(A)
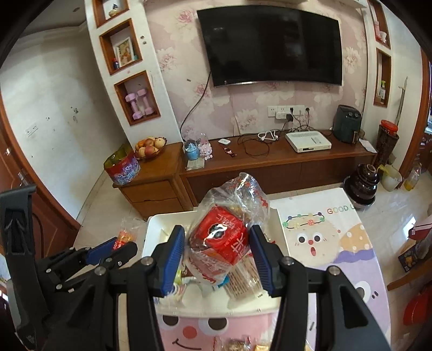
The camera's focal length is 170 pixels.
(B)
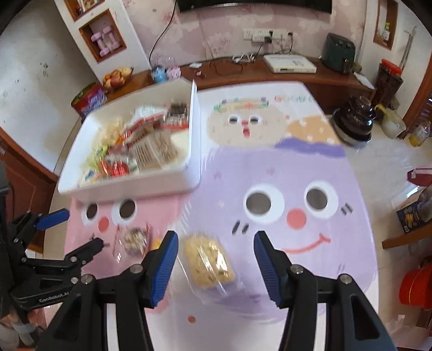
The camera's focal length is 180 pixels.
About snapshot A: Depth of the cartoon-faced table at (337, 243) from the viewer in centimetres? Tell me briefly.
32.2 cm, roughly.
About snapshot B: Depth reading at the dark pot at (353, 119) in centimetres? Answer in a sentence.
It's 88.0 cm away.
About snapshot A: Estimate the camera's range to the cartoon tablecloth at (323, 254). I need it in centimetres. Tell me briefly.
31.6 cm or so.
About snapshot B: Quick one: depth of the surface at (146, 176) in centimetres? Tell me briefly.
23.2 cm.
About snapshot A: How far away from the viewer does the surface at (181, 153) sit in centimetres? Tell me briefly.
Roughly 115.6 cm.
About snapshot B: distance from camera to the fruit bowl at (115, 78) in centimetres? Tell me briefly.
Depth: 90.3 cm.
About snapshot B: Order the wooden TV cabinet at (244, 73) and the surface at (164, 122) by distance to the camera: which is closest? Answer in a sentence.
The closer one is the surface at (164, 122).
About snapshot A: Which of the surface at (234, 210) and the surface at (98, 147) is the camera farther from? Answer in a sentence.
The surface at (98, 147) is deeper.
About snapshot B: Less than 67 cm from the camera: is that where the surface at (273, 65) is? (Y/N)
N.
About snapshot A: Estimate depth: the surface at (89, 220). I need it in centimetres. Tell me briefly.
Depth: 146.6 cm.
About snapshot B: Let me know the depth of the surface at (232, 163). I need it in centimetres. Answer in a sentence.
It's 30.9 cm away.
